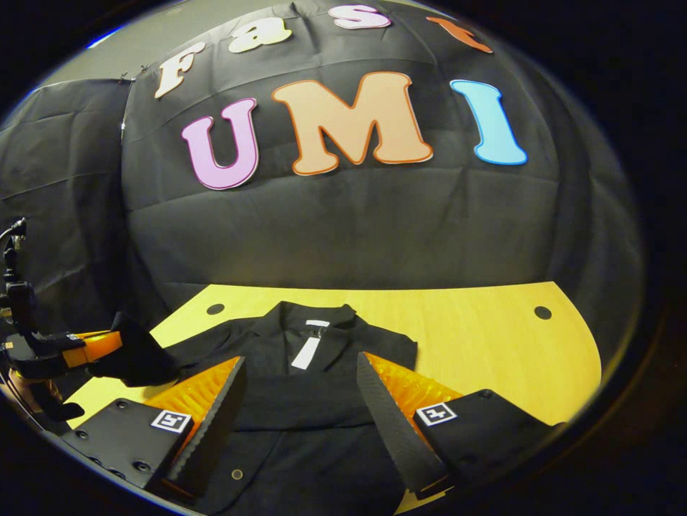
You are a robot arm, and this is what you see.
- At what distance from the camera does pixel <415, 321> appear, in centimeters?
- 46.9 cm
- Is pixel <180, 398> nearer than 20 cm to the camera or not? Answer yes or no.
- yes
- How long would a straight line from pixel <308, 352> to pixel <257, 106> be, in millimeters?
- 711 mm
